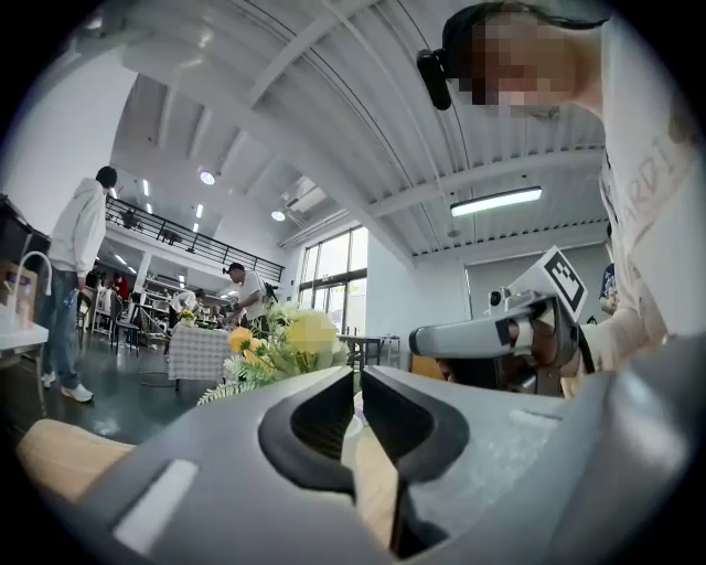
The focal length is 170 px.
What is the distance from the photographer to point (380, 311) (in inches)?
158.31

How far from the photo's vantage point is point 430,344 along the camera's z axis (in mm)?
118

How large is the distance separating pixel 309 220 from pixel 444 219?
5219 millimetres

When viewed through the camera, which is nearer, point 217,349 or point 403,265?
point 217,349

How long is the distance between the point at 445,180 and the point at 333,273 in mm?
4433

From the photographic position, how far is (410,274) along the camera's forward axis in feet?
12.54

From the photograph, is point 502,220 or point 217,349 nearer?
point 217,349

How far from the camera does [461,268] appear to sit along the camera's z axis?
3.18 m

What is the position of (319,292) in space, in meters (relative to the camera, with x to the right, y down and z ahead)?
(-1.265, 0.315, 5.811)

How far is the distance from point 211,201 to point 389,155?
21.845 ft

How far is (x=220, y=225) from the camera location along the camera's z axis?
503.1 cm

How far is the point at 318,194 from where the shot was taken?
4.98m

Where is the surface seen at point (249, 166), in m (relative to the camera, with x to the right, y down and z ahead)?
(-3.481, -3.919, 4.280)

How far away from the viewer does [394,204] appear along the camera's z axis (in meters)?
2.05

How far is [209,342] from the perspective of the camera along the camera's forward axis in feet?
4.27

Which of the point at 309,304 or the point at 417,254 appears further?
the point at 309,304

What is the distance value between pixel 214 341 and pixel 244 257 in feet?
18.27
